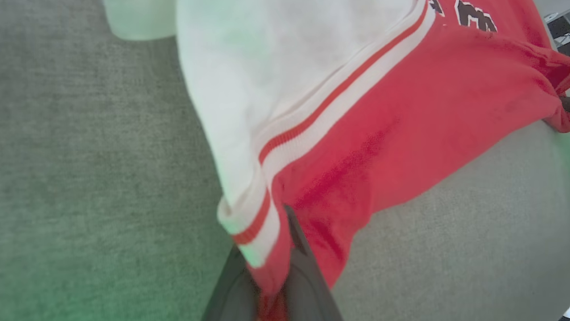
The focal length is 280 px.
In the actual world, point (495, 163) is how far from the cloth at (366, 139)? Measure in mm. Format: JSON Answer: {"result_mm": 128}
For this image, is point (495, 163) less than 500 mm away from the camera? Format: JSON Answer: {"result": true}
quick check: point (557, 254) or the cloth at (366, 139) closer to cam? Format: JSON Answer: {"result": "cloth at (366, 139)"}
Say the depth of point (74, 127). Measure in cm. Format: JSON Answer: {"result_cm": 7.6}
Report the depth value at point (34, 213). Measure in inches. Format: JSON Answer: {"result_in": 2.7}
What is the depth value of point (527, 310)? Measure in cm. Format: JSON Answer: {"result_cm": 17.7}
